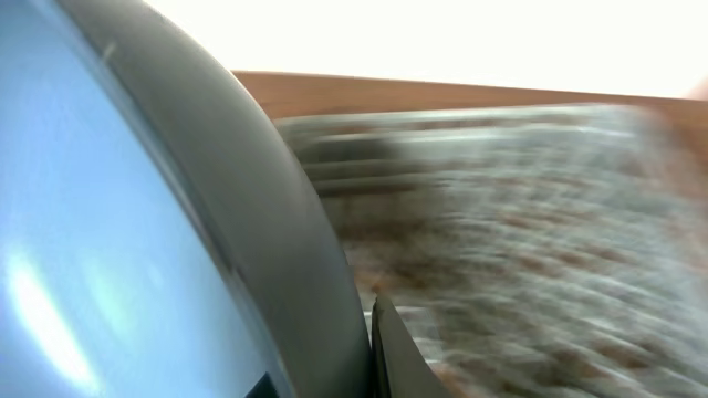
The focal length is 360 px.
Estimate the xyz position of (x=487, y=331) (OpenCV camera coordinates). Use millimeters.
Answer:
(156, 153, 407)

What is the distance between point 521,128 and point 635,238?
201 mm

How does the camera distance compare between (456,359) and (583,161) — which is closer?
(456,359)

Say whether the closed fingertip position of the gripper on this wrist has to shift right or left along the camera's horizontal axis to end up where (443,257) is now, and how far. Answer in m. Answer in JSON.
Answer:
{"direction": "right", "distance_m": 0.115}

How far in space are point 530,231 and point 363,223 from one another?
219 mm

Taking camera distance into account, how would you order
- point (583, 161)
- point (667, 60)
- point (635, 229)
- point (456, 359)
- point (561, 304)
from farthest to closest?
point (667, 60) > point (583, 161) > point (635, 229) > point (561, 304) > point (456, 359)

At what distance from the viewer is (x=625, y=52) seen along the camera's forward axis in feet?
1.83

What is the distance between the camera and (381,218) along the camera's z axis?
0.47 m

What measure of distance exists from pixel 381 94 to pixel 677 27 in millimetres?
440

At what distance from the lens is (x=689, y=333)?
40.8 cm

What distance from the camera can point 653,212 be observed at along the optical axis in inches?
18.75

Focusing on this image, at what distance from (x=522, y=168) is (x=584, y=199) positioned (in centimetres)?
9.1

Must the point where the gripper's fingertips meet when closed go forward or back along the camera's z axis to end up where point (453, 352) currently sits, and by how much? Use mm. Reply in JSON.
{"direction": "forward", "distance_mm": 300}

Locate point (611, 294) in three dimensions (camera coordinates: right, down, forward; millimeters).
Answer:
(319, 119, 435)

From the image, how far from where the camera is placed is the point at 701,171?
1.766 ft

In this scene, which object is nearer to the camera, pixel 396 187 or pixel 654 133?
pixel 396 187

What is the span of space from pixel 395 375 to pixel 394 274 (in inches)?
15.05

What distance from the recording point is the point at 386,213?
18.59 inches

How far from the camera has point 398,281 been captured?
16.87 inches

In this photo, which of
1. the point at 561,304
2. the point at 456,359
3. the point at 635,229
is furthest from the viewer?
the point at 635,229

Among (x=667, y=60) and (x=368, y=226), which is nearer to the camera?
(x=368, y=226)

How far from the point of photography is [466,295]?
425 mm

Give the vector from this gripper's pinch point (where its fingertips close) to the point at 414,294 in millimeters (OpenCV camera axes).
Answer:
(75, 80, 327)

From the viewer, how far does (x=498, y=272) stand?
1.444 feet

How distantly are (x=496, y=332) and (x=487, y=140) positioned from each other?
249mm

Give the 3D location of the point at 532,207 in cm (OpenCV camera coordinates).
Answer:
(24.7, 1.4, 48.5)

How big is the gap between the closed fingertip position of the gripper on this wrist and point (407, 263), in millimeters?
356
